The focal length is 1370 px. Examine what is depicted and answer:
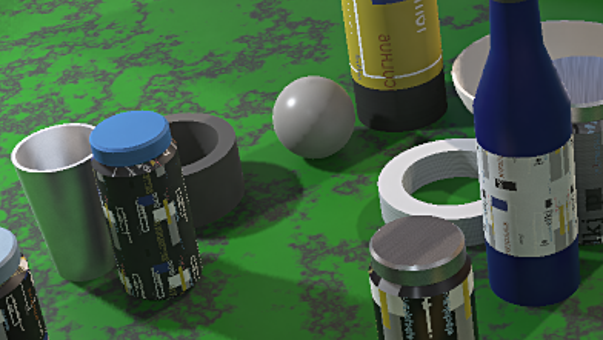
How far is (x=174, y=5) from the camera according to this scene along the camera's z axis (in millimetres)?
1430

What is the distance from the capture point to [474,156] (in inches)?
41.52

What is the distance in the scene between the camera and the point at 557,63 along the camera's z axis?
3.162 feet

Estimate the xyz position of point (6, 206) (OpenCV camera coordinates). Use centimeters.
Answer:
(-24.4, 3.1, 112.5)

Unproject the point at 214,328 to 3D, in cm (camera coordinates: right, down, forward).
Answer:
(-6.0, 10.9, 94.7)

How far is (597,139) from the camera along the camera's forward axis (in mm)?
921

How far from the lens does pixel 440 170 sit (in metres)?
1.066

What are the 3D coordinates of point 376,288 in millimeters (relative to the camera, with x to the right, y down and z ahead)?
(44, 71, 830)

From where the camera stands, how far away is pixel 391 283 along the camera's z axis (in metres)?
0.822

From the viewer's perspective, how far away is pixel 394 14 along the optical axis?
1.084 meters

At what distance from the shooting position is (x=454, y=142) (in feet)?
3.503

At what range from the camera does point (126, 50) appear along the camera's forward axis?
53.25 inches
